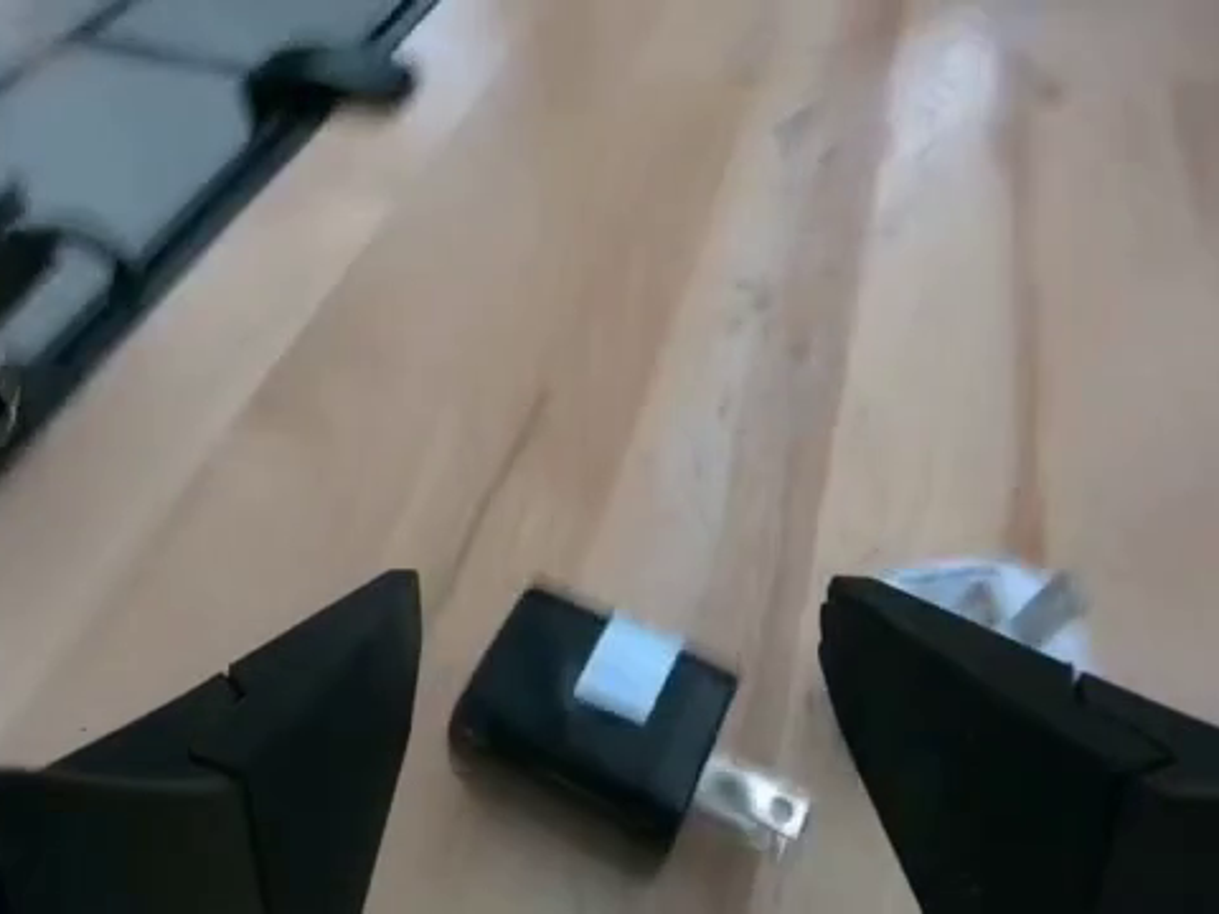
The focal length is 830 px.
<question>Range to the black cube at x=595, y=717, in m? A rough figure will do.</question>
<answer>0.13 m, roughly.</answer>
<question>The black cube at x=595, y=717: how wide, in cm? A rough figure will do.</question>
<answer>Best guess: 4 cm.</answer>
